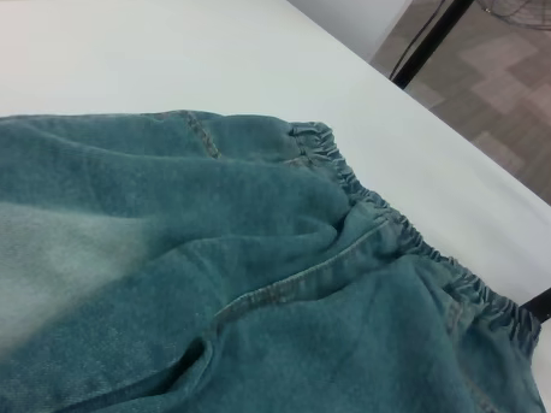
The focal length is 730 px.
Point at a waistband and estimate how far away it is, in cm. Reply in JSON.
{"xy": [472, 295], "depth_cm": 49.5}
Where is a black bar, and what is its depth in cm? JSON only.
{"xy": [546, 300], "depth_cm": 52.1}
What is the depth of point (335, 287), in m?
0.432
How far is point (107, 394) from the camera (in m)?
0.293
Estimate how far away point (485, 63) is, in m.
3.322
